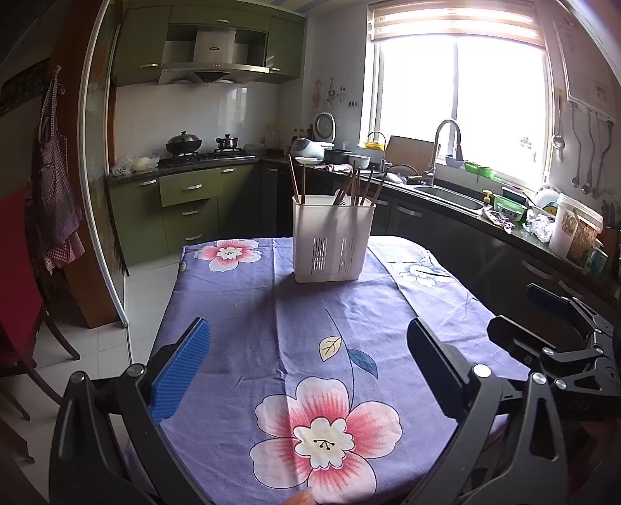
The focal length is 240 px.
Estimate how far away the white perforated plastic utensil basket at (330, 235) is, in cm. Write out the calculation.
True size ≈ 13.8 cm
Opposite edges: (293, 239), (368, 239)
Size in pixels = 368 − 293 = 75 px
Depth = focal length × true size ÷ size in pixels = 240 × 13.8 ÷ 75 = 44.2 cm
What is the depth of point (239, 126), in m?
2.16
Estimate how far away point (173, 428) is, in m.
0.18
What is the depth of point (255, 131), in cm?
229.1
